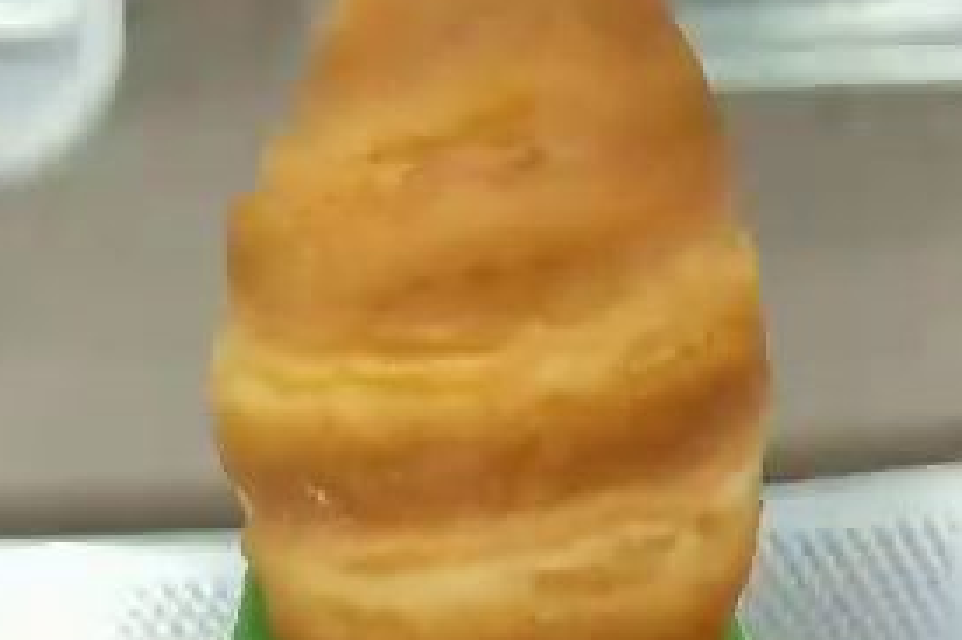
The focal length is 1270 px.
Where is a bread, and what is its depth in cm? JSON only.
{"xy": [491, 351], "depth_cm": 10.3}
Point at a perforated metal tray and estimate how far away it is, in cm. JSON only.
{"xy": [893, 578], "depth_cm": 37.1}
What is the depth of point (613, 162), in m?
0.10
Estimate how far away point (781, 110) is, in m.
0.31
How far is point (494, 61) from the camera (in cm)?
10.3
